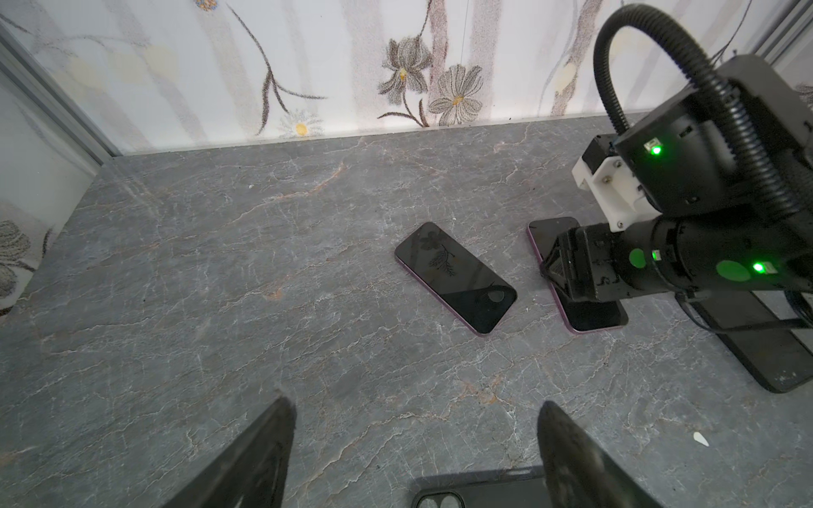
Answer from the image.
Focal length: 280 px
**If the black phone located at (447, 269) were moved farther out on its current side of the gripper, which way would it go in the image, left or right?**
Right.

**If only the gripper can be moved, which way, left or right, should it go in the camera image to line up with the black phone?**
Right.

